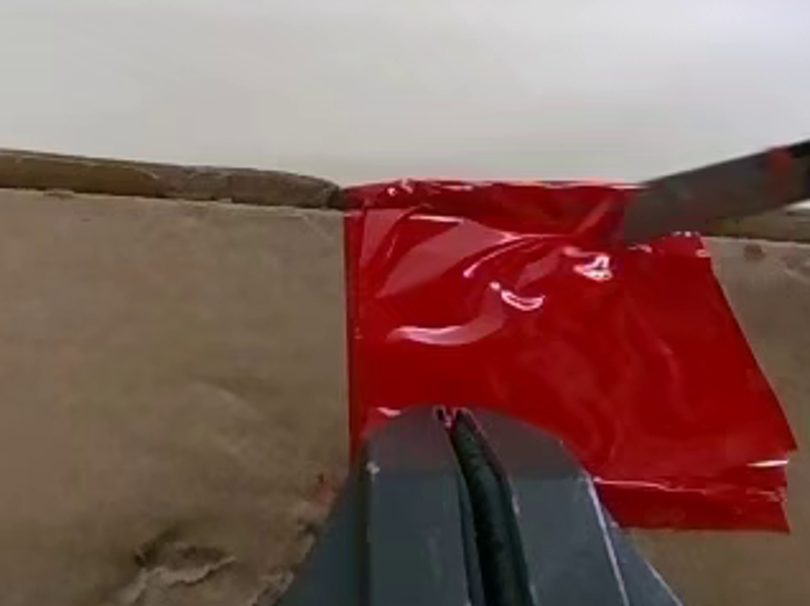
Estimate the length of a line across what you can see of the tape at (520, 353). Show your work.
Actual size ≈ 5.2 cm
Edge pixels: (349, 350), (754, 358)
Apparent size = sqrt((754 - 349)^2 + (358 - 350)^2) = 405 px
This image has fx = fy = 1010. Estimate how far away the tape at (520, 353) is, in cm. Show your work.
Distance from the camera = focal length * actual size / apparent size = 1010 * 5.2 / 405 = 13.0 cm
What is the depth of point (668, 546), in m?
0.108
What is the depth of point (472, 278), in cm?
12.8
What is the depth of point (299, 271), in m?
0.125
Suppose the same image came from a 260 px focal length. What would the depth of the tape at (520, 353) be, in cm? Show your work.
Distance from the camera = focal length * actual size / apparent size = 260 * 5.2 / 405 = 3.3 cm
